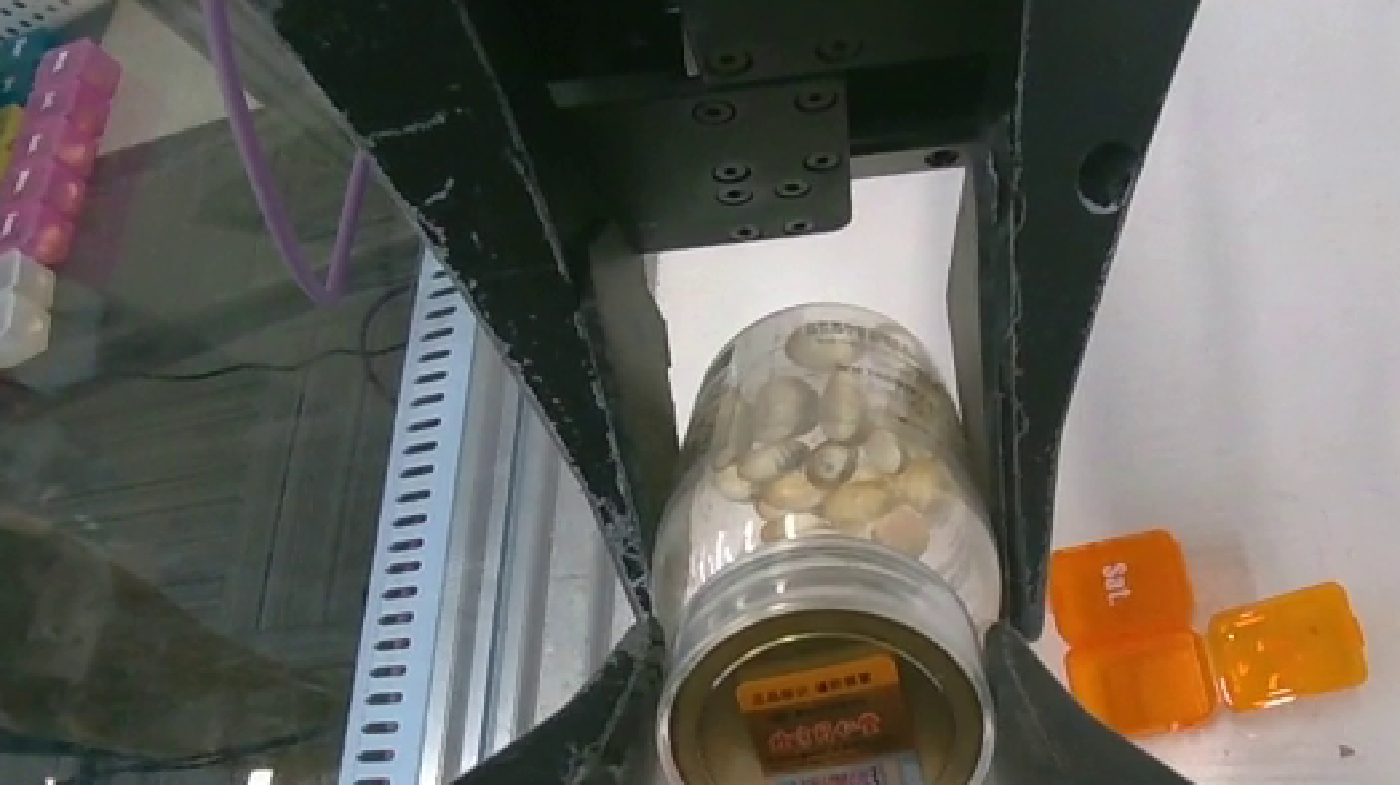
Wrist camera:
- The small translucent orange container at pixel <1286, 647> — how wide is it in reality?
- about 0.027 m
- how far between the bottle at pixel <824, 546> and the small translucent orange container at pixel <1286, 647>
- about 0.194 m
- Quick one: depth of the bottle?
- about 0.130 m
- How far does the small translucent orange container at pixel <1286, 647> extend at its longest?
- about 0.039 m
